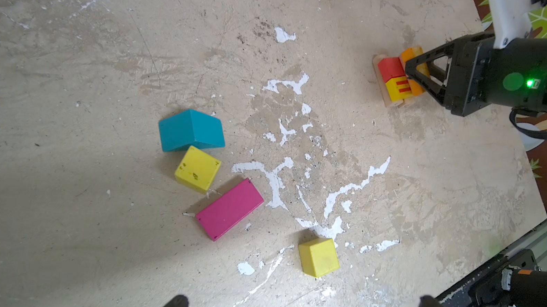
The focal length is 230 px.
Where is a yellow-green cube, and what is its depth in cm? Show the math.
Pixel: (319, 257)
Edges: (301, 262), (336, 253)
Span in the image = sqrt((336 - 301)^2 + (262 - 253)^2) = 36 px
Actual span: about 3.8 cm
Depth = focal length * actual span / span in the image = 230 * 3.8 / 36 = 24.3 cm
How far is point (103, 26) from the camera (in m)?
0.22
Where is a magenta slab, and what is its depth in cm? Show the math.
Pixel: (222, 214)
Edges: (221, 196), (239, 221)
Span in the image = sqrt((239 - 221)^2 + (221 - 196)^2) = 31 px
Actual span: about 2.8 cm
Depth = focal length * actual span / span in the image = 230 * 2.8 / 31 = 20.8 cm
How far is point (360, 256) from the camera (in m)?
0.29
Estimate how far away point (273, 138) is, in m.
0.27
